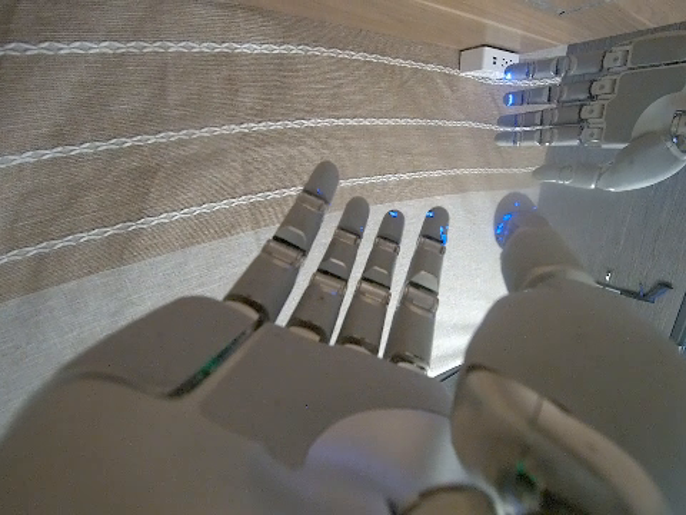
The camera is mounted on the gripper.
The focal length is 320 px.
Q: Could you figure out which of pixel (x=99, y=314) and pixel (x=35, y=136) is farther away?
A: Pixel (x=99, y=314)
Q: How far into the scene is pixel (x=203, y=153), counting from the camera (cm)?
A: 55.2 cm
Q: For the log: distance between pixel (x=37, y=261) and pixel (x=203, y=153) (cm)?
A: 26.0 cm
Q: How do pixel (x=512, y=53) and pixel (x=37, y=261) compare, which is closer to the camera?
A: Pixel (x=37, y=261)
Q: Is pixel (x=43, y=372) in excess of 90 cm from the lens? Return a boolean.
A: False
